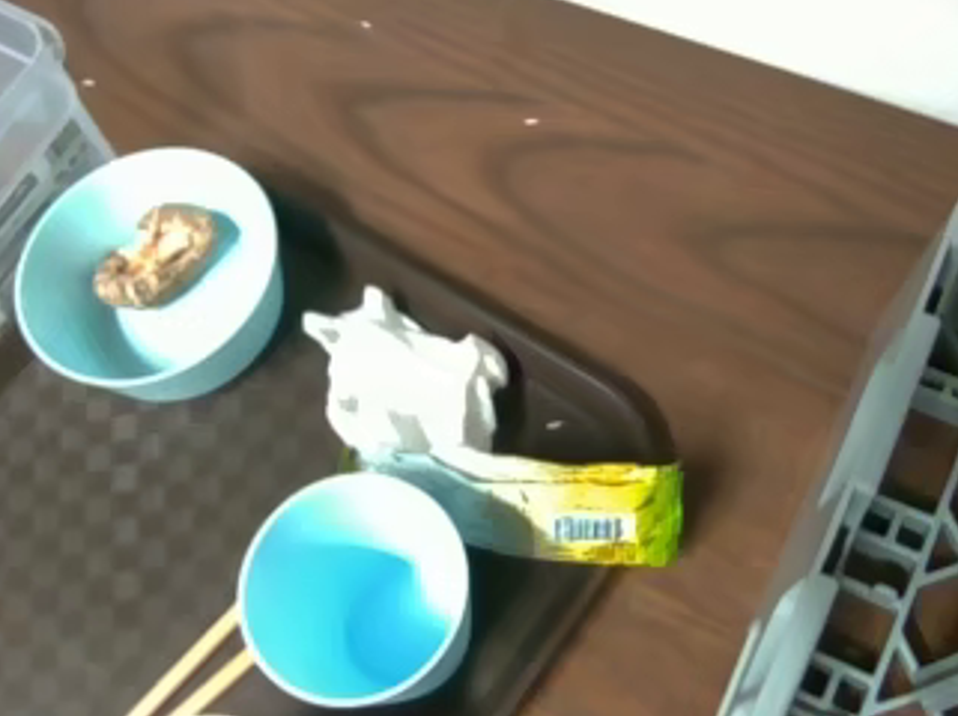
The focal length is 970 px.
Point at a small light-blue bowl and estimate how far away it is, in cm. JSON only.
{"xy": [171, 350], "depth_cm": 45.7}
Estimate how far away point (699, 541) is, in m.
0.395
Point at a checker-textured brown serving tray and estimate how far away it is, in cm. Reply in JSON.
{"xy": [10, 580], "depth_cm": 42.5}
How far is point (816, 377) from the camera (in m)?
0.416
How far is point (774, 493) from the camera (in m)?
0.399
